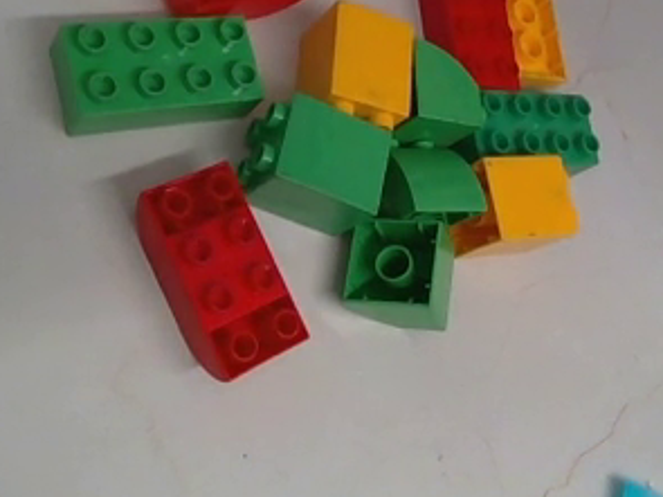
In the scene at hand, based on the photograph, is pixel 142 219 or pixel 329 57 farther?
pixel 329 57

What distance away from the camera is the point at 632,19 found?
43.0 cm

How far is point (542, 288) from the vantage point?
36.1 centimetres

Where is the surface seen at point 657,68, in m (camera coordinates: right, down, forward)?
(0.163, -0.090, 0.429)

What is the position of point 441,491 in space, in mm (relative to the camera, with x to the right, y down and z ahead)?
(39, 84, 319)

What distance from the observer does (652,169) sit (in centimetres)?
40.9

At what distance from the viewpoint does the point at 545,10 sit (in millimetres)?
384

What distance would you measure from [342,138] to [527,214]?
79mm

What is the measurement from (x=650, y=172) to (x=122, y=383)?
262 millimetres

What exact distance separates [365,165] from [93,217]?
0.089m

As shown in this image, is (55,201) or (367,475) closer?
(55,201)

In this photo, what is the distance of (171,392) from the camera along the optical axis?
0.282 metres

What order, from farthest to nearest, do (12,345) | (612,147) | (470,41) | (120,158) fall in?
1. (612,147)
2. (470,41)
3. (120,158)
4. (12,345)

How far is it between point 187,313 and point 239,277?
1.9 centimetres

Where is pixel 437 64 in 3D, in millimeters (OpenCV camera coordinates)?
(39, -68, 322)

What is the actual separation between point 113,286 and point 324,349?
0.075 meters

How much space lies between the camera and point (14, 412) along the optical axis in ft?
0.853

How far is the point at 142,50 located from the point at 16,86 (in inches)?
1.63

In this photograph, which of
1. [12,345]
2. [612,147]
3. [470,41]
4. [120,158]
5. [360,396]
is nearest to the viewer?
[12,345]

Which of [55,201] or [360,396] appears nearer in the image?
[55,201]

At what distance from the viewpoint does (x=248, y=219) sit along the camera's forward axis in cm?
28.1

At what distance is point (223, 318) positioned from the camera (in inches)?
10.73

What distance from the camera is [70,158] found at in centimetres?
28.2
